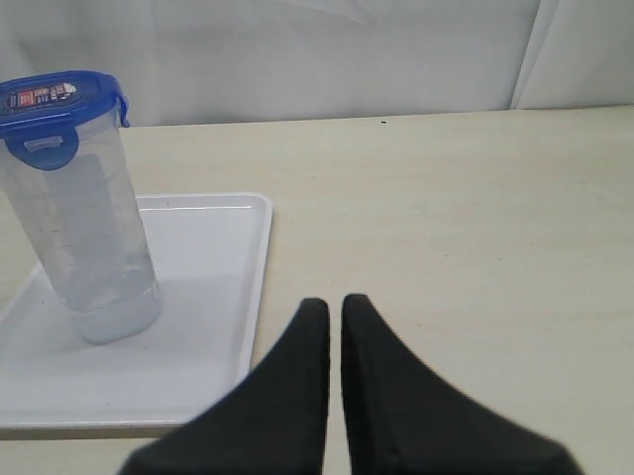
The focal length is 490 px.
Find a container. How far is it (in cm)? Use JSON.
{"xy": [64, 178], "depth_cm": 27.9}
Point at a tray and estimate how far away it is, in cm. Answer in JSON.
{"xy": [155, 378], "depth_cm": 33.1}
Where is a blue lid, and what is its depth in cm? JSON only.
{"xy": [43, 108], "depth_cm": 27.0}
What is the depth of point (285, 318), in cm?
37.4
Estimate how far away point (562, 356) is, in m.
0.334
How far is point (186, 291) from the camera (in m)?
0.403
